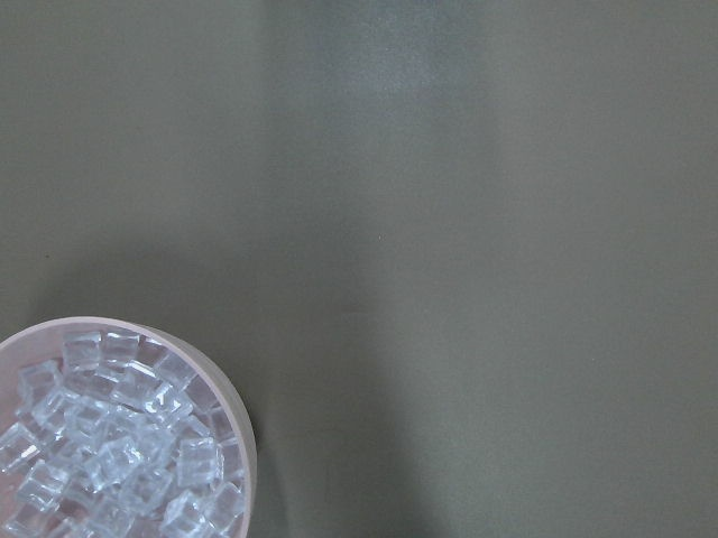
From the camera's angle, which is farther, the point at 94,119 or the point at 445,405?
the point at 94,119

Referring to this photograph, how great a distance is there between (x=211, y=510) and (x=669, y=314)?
1.116ft

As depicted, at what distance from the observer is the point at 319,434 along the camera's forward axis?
39.0cm

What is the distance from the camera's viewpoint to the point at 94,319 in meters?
0.309

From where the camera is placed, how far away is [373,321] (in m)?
0.387

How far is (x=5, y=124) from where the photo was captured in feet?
1.367

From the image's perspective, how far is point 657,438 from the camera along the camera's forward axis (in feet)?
1.203

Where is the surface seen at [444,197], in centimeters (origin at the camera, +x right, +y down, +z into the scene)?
(6.2, -5.1, 38.3)

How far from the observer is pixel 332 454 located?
15.32 inches

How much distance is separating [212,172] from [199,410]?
7.04 inches

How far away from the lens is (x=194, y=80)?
0.403 metres

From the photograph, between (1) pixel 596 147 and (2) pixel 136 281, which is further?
(2) pixel 136 281

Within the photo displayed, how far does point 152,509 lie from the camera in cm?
34.0

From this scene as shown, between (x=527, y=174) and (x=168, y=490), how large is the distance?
0.330 meters

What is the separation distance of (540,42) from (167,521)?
42.1 centimetres

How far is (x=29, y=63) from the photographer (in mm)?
415

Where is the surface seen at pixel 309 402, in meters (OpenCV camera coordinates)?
(-0.039, 0.102, 0.391)

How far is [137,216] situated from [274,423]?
0.192 metres

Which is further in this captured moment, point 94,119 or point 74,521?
point 94,119

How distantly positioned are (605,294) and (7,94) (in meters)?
0.489

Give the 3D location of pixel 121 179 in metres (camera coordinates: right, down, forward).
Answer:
(-0.187, -0.069, 0.407)
